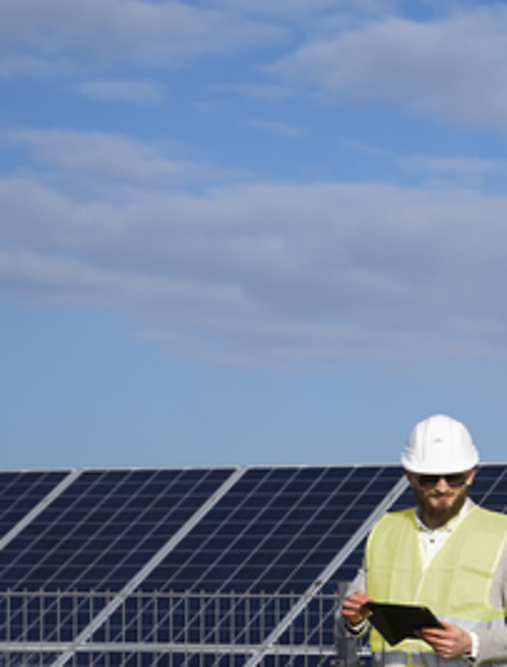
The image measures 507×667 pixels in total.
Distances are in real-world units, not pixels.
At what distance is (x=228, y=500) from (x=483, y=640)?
21.4ft

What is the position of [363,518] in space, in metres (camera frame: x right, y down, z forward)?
(0.79, 1.33, 11.89)

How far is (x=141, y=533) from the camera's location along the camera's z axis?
12.2m

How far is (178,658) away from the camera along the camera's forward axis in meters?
8.70

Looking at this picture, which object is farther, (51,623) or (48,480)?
(48,480)

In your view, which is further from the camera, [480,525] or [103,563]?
[103,563]

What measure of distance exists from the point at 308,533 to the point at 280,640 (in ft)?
12.4

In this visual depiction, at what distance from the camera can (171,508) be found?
1272 centimetres

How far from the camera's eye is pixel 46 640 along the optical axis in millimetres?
9777

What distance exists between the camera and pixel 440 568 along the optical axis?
648 centimetres

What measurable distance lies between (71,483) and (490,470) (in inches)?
137

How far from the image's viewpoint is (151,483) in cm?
1338

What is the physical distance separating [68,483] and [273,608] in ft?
16.8

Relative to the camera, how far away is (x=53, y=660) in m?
8.91

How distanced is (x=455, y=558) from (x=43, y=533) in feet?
21.2

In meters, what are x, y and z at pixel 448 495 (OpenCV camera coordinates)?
(0.76, 0.64, 6.46)

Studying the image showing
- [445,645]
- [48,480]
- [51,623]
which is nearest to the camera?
[445,645]

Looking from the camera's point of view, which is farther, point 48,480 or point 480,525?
point 48,480

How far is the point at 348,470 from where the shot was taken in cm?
1289

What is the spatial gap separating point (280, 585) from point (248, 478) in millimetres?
2378

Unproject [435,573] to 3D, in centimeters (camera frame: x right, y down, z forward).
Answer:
(72, 95, 647)

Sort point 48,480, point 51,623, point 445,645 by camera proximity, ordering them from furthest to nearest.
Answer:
point 48,480 → point 51,623 → point 445,645

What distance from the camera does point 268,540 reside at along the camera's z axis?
11.7 meters
